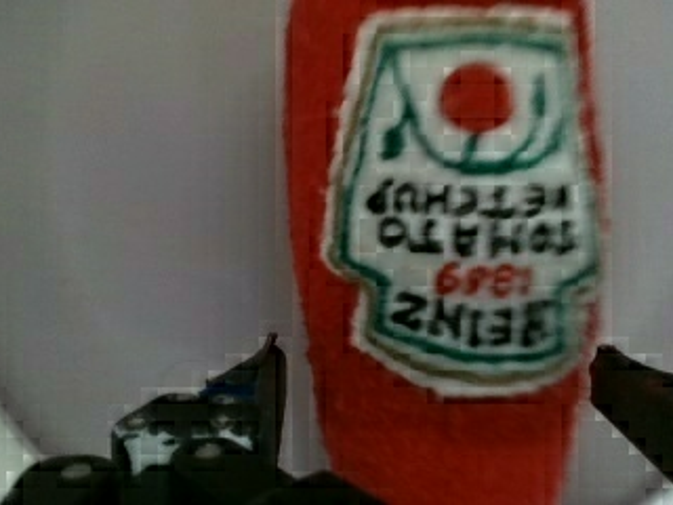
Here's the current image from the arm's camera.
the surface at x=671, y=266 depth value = 20 centimeters
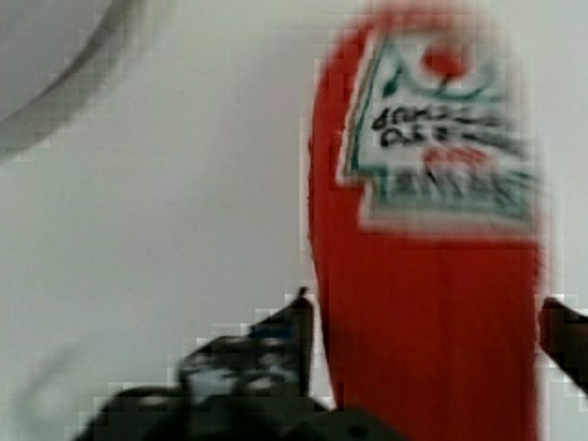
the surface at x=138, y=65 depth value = 23 centimeters
